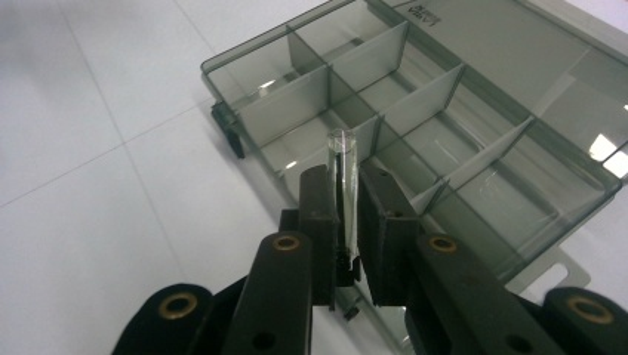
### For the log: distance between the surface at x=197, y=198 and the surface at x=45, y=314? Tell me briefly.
About 4.0 inches apart.

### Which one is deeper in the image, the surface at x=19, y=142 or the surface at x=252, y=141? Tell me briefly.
My answer is the surface at x=19, y=142.

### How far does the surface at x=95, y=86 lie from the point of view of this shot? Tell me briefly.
Maybe 10.0 inches.

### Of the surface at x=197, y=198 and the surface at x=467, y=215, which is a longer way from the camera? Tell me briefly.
The surface at x=197, y=198 is the more distant one.

